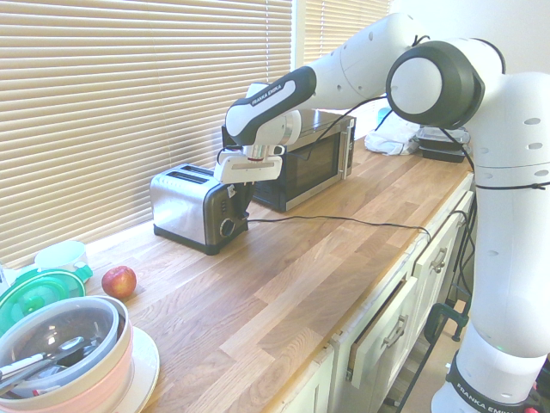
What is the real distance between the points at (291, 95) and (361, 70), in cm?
12.9
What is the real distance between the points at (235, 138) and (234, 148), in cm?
12.8
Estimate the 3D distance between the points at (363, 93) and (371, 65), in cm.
5.2
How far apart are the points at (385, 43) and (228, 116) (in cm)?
35.2
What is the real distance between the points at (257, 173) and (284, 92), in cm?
33.1
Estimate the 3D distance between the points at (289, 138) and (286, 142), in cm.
1.4
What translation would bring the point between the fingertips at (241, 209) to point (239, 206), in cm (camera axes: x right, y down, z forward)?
-0.6, -1.0, -0.9
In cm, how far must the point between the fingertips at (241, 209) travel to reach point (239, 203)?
2.2
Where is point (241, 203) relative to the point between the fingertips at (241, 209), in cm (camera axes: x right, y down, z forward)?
0.0, -1.7, -2.1
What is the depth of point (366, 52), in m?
0.536
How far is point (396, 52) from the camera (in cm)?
51.3
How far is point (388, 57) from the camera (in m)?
0.521
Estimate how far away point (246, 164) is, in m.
0.903
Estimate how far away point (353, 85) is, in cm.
57.6
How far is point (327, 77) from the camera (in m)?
0.592
